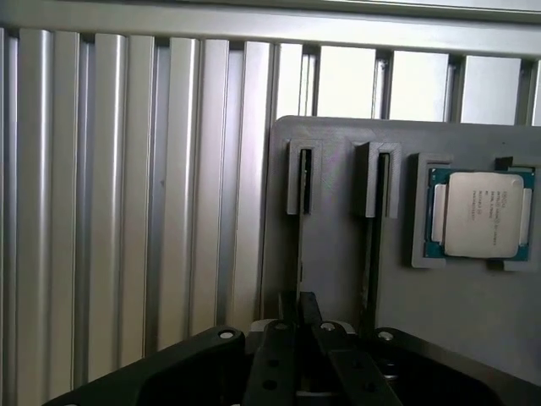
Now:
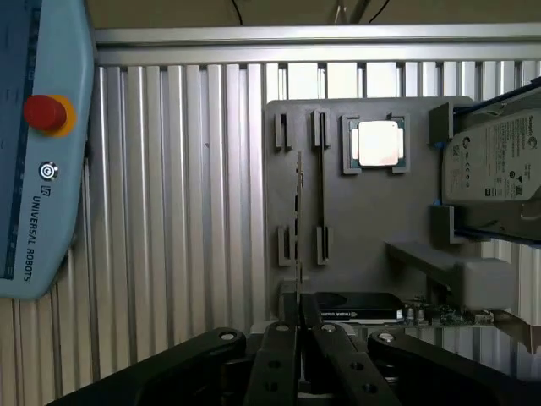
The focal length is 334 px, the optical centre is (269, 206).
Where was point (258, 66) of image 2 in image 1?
[265, 46]
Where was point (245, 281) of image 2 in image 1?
out of view
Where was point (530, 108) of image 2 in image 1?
out of view
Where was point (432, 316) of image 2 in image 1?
out of view
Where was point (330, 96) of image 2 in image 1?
[394, 114]
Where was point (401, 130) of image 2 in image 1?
[527, 193]
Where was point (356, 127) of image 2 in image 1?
[443, 181]
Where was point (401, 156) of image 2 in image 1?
[523, 241]
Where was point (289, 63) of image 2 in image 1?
[323, 46]
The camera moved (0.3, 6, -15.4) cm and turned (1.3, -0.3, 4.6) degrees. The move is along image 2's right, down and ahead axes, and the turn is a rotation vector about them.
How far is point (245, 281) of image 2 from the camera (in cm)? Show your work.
Match in image 1: out of view, so can't triangulate
Depth: about 34.1 cm
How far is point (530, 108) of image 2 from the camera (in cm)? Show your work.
Match in image 1: out of view, so can't triangulate
Depth: about 21.7 cm
